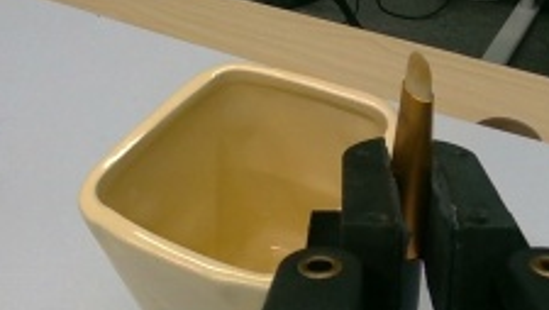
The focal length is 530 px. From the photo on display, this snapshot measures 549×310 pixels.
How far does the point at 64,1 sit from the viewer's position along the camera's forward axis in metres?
0.54

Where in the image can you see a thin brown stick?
(411, 145)

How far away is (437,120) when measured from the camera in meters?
0.33

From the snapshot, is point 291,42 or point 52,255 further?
point 291,42

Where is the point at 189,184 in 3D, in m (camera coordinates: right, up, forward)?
(-0.031, -0.011, 0.210)

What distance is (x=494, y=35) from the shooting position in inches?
59.27

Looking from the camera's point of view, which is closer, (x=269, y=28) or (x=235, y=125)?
(x=235, y=125)

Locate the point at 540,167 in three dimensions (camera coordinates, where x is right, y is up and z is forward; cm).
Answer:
(15.2, -0.7, 28.5)

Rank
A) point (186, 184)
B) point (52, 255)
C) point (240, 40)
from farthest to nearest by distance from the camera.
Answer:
point (240, 40) → point (52, 255) → point (186, 184)

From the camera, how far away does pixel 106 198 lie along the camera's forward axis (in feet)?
0.56

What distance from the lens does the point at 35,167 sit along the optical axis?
346 millimetres

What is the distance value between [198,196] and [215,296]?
0.08 m

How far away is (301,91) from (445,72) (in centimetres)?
24.2

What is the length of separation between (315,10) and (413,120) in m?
1.69

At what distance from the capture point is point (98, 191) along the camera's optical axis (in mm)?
167

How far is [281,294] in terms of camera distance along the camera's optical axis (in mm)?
65

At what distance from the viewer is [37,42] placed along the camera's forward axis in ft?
1.48

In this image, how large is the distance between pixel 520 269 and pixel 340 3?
5.687ft
